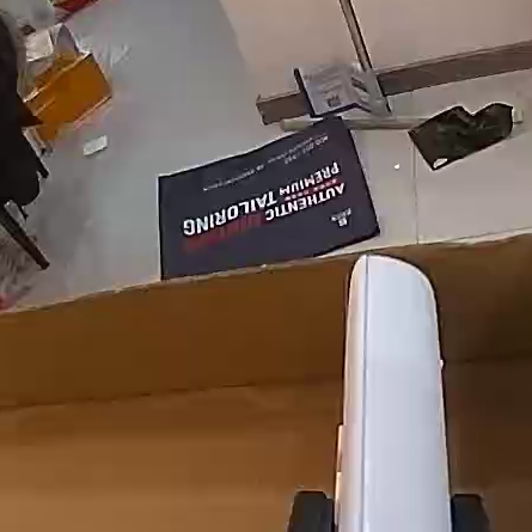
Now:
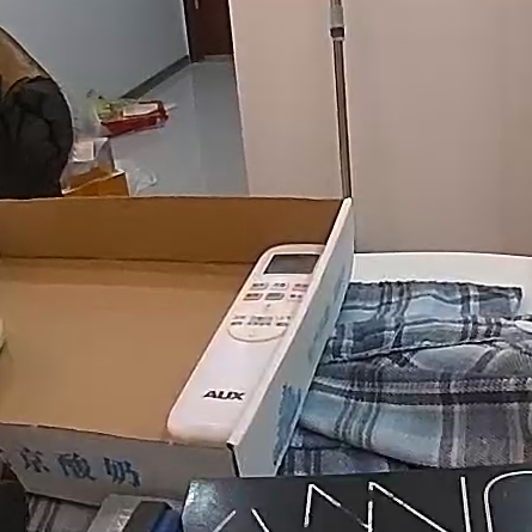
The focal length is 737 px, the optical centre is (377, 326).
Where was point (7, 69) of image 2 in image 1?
out of view
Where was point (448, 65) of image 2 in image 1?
out of view
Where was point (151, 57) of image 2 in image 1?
out of view
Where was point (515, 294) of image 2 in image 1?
out of view
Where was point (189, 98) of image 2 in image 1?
out of view
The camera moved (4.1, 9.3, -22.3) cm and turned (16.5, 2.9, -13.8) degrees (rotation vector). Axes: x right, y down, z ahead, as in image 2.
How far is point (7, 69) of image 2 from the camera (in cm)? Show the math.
Match in image 1: out of view, so can't triangulate
Depth ≈ 130.6 cm
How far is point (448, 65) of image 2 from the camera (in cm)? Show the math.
Match in image 1: out of view, so can't triangulate
Depth ≈ 153.7 cm
